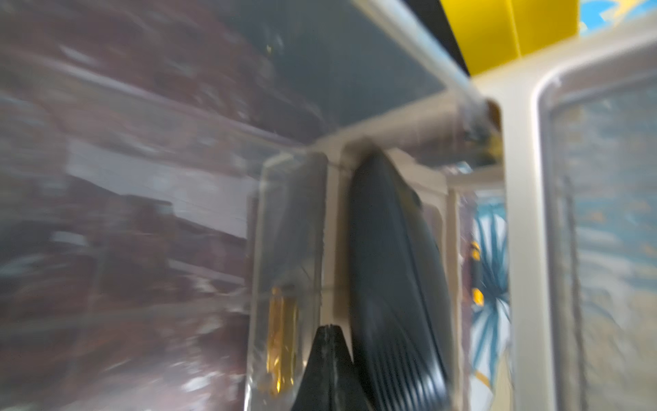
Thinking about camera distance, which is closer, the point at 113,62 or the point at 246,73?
the point at 113,62

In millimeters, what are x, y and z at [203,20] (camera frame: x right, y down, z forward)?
(-88, -122, 162)

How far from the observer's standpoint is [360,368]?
0.076 m

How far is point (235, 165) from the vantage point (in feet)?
0.564

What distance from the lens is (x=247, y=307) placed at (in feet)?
0.562

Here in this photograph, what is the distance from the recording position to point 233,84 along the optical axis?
6.88 inches

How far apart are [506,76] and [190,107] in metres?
0.170

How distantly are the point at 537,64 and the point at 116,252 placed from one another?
0.628ft

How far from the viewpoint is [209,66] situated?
163mm

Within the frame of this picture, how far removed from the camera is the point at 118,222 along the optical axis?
12.5cm

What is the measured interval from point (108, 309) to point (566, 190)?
19.5cm

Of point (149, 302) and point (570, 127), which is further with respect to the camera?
point (149, 302)

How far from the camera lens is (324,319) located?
0.099 metres

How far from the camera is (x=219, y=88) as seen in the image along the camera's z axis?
16.7 cm

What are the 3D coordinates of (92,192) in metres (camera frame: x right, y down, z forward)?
(-0.122, -0.006, 0.118)

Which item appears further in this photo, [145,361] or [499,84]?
[145,361]

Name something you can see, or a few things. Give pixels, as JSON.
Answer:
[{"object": "black mouse", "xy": [394, 284]}]

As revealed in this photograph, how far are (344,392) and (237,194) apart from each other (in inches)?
5.61
